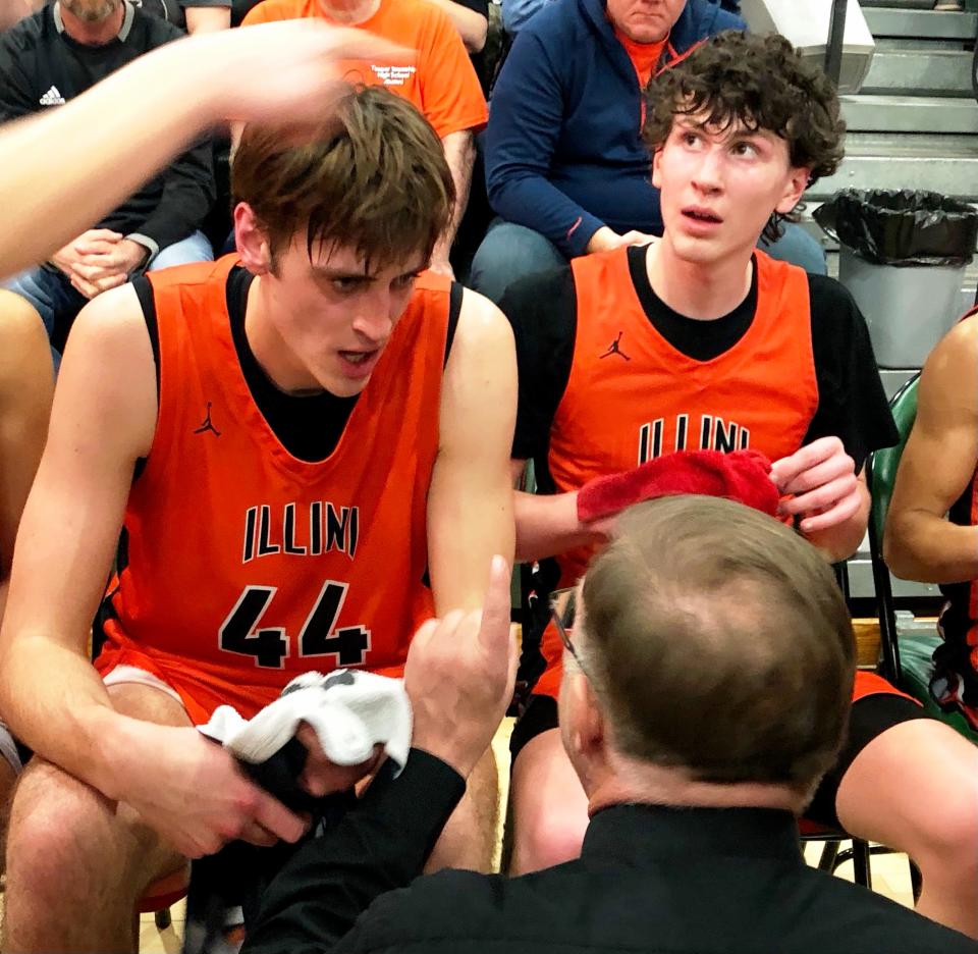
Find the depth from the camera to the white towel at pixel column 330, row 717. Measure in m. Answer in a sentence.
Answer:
The z-distance from the camera to the white towel at pixel column 330, row 717 is 1.57 metres.
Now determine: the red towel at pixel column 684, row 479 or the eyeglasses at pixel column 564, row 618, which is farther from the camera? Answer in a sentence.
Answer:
Checking the red towel at pixel column 684, row 479 against the eyeglasses at pixel column 564, row 618, the farther from the camera turns out to be the red towel.
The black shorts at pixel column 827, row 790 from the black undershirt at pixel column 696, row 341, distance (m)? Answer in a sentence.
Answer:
Measured in 3D, the distance from the black shorts at pixel column 827, row 790 to the black undershirt at pixel column 696, row 341 is 0.57 metres.
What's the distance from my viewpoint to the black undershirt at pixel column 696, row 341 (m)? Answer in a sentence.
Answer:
Measured from the camera, the black undershirt at pixel column 696, row 341 is 2.18 metres away.
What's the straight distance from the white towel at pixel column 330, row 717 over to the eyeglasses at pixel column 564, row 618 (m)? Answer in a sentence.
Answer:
From the white towel at pixel column 330, row 717 to the eyeglasses at pixel column 564, row 618 it is 0.23 metres.
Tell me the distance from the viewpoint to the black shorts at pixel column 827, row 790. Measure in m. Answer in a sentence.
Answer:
The black shorts at pixel column 827, row 790 are at a depth of 1.94 metres.
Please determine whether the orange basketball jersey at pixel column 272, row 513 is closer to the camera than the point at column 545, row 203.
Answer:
Yep
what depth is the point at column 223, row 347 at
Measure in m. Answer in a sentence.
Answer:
The estimated depth of the point at column 223, row 347 from the camera is 1.92 metres.
